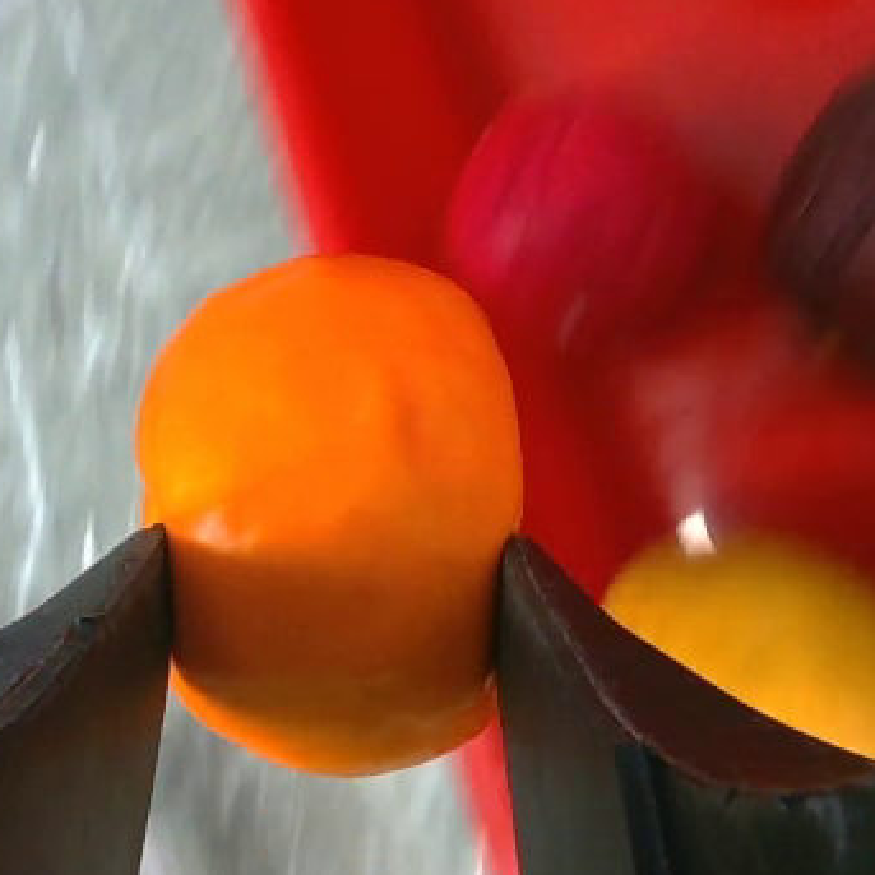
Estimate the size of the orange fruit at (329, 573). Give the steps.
Physical size ≈ 7.6 cm
Endpoints: (329, 256), (329, 774)
Size in pixels = 774 − 256 = 518 px
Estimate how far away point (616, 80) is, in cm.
29.0
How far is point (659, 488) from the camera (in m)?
0.276
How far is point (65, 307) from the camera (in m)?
0.460
